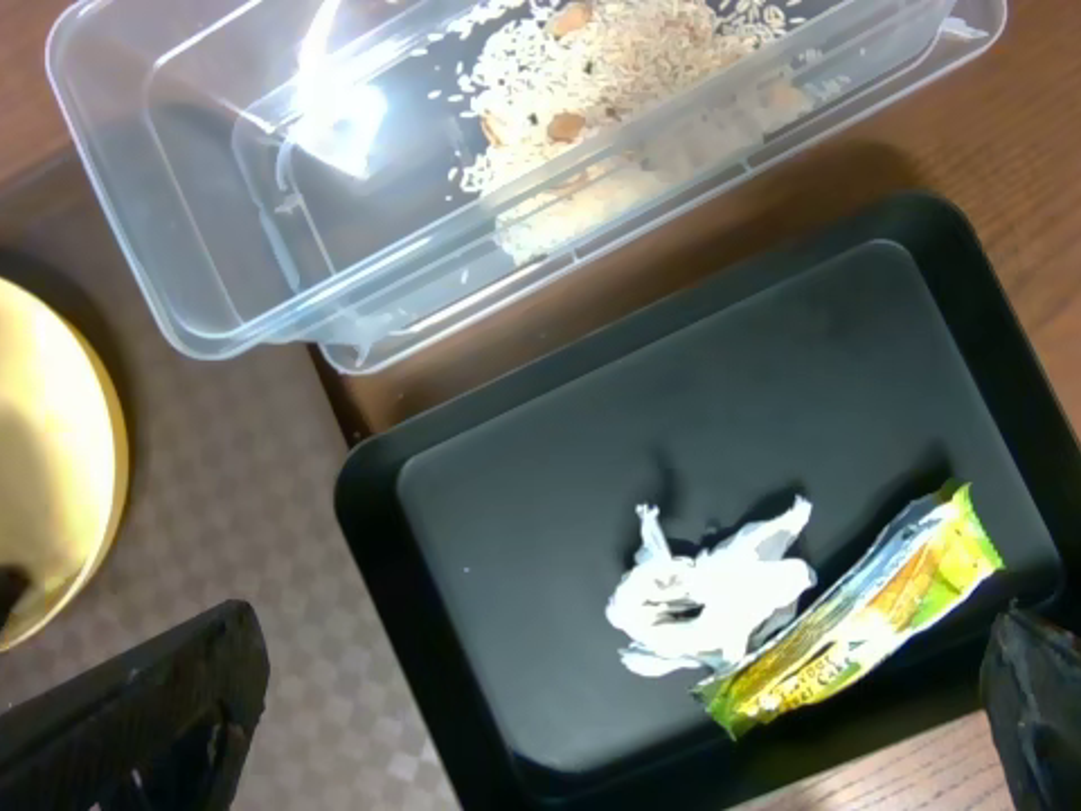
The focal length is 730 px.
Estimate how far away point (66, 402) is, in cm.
35.3
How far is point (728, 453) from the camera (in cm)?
31.3
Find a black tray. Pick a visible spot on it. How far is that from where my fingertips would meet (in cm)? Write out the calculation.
Where the fingertips would meet: pixel (613, 671), depth ≈ 9.5 cm
Black tray: pixel (829, 379), depth ≈ 30.8 cm
Forward = object depth − fingertip depth = 30.8 − 9.5 = 21.3 cm
Right of the fingertips ≈ 9.1 cm
Down from the fingertips ≈ -4.5 cm
Distance = √(forward² + right² + down²) = √(21.3² + 9.1² + (-4.5)²) = 23.6 cm
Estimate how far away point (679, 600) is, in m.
0.299
